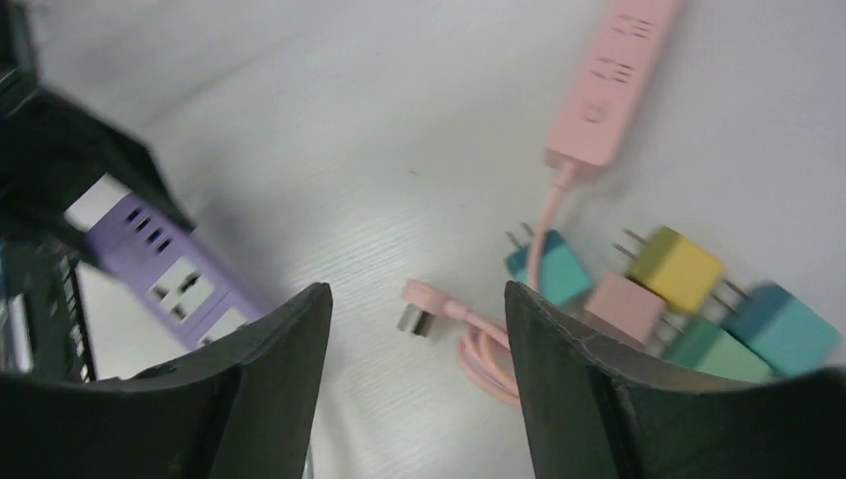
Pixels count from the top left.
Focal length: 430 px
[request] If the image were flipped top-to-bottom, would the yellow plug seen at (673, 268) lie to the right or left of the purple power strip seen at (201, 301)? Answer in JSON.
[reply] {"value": "right"}
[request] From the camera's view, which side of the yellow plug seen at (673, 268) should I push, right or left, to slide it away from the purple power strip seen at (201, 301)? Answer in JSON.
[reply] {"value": "left"}
